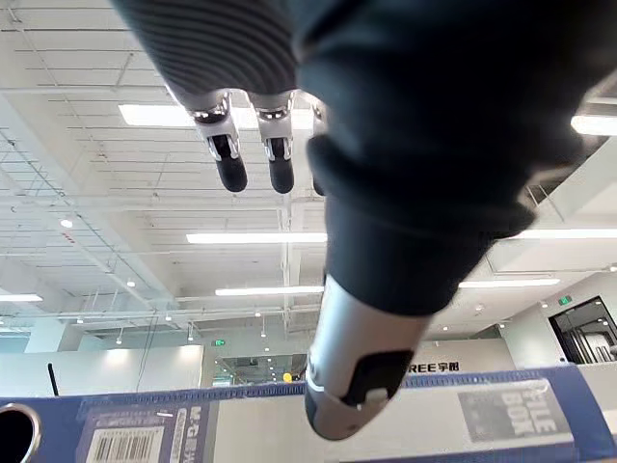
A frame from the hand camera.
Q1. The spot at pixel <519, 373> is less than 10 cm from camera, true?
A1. No

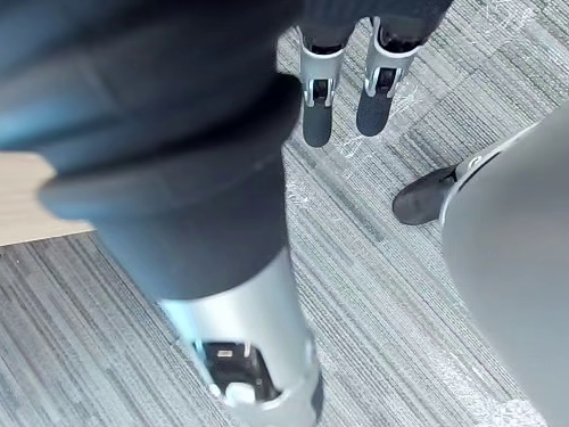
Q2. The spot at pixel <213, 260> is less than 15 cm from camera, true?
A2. Yes

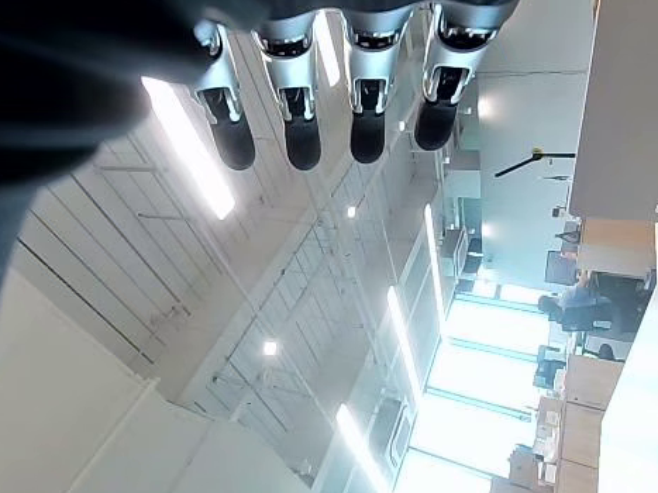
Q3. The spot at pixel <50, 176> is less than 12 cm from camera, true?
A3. Yes

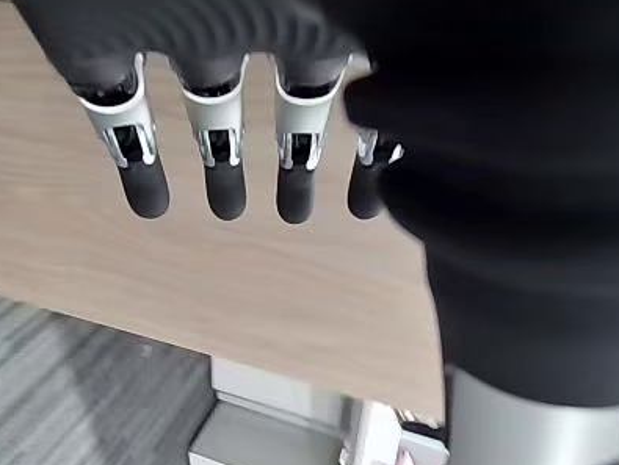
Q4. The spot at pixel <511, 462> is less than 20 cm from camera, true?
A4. Yes

